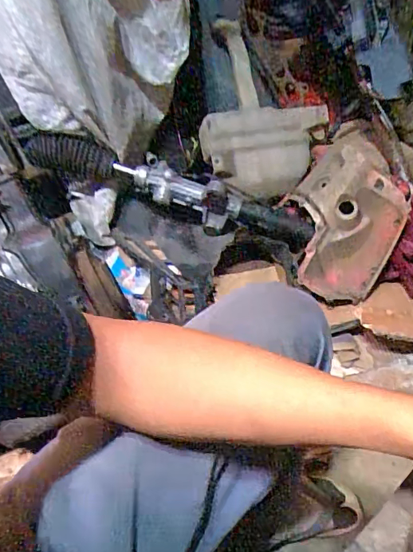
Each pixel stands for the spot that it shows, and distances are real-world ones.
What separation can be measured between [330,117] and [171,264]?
515 millimetres

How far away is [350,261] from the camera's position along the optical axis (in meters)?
1.005

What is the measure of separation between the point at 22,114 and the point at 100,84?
0.528ft

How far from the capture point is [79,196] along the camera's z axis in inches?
42.40

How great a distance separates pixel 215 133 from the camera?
1021mm

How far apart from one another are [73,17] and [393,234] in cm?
70.4

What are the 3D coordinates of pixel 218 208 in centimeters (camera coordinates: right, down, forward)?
(3.7, -13.6, 102.1)

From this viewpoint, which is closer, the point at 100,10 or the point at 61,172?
the point at 100,10

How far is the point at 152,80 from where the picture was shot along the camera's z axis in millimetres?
1020

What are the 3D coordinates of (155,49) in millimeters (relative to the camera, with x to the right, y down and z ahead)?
(-86, -425, 972)

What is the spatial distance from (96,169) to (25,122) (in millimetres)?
148

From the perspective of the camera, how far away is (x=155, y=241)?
3.623 feet

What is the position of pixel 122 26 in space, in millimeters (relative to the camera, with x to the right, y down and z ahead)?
(-140, -438, 922)

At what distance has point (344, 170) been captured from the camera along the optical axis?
969mm

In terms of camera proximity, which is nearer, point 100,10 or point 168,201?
point 100,10

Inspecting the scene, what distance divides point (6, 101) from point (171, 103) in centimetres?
32.1

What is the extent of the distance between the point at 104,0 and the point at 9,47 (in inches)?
7.21

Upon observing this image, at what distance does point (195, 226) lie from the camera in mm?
1068

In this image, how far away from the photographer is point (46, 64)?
88.7cm

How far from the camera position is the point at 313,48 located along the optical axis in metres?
0.971
